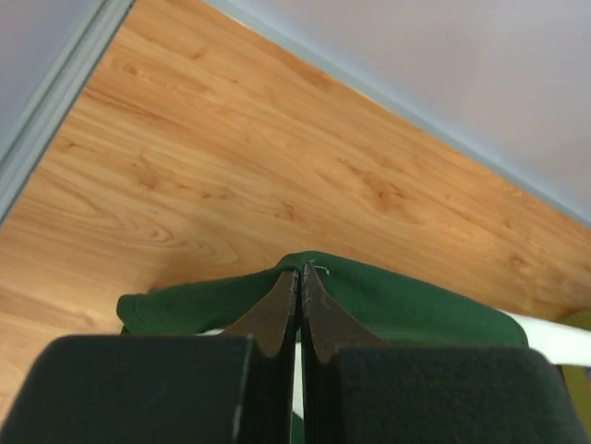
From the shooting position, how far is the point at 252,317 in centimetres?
9.0

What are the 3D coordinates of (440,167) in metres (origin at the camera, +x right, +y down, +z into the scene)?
(0.245, -0.100, 0.633)

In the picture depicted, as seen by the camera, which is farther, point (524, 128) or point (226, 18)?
point (524, 128)

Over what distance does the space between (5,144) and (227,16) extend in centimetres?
33.2

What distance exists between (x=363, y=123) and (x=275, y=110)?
15.0 cm

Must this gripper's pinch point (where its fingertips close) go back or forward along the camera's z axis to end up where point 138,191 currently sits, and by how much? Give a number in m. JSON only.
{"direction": "forward", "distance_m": 0.274}

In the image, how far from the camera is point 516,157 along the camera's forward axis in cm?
67.9

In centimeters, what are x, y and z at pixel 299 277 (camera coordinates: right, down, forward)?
(-0.1, 1.9, 12.9)

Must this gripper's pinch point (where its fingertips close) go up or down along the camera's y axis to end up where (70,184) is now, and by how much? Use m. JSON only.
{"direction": "up", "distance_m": 0.065}

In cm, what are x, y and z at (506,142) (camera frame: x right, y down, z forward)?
(37.2, -14.8, 64.9)

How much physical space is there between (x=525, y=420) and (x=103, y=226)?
0.442 metres

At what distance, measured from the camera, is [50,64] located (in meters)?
0.439

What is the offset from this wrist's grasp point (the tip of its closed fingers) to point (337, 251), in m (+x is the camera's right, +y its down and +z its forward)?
(0.052, 0.017, 0.367)

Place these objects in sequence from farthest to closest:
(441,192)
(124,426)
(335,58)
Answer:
(441,192) > (335,58) > (124,426)

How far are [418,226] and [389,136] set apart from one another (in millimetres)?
156

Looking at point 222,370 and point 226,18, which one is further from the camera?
point 226,18

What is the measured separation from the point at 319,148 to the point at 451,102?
0.248m

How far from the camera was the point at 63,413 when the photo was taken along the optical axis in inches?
1.15

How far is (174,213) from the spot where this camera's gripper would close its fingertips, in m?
0.326

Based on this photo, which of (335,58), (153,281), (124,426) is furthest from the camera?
(335,58)

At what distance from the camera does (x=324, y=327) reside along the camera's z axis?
0.084m

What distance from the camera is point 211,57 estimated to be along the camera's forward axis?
1.626 ft

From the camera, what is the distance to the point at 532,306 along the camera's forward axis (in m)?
0.656

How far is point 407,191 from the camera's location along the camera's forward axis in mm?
590

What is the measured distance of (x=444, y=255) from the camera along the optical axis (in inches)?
23.42

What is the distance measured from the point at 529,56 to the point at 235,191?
1.438 ft
